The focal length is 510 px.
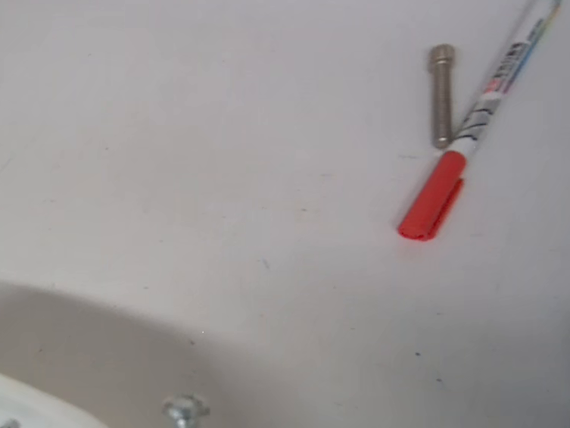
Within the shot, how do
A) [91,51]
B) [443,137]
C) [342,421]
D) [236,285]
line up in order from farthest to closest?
[91,51]
[443,137]
[236,285]
[342,421]

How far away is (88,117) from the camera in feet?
0.909

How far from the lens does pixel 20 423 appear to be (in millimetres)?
199

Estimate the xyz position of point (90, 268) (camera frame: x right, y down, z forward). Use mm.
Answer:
(-95, 24, 235)

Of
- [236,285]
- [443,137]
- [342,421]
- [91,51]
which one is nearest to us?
[342,421]

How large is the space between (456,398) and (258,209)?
0.367ft

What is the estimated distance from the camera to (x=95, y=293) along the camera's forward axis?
229 mm

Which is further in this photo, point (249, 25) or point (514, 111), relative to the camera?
point (249, 25)

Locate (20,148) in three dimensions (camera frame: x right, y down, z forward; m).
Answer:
(-0.148, -0.036, 0.269)

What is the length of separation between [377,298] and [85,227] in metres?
0.142

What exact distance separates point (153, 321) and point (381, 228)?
0.110 metres

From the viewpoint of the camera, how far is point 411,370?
0.216 metres

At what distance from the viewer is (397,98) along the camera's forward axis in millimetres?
277

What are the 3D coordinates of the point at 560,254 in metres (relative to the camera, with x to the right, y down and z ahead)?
(0.109, 0.018, 0.238)

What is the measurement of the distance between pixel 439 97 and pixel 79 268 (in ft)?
0.615

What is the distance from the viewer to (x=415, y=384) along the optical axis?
0.213m

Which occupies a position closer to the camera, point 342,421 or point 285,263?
point 342,421

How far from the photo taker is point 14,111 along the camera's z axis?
0.280 m

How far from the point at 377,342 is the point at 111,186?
14.6cm

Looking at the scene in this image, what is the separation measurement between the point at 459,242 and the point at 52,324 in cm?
18.6

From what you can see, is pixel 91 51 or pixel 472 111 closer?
pixel 472 111

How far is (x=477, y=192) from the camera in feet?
0.828

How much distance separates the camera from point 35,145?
26.9 centimetres
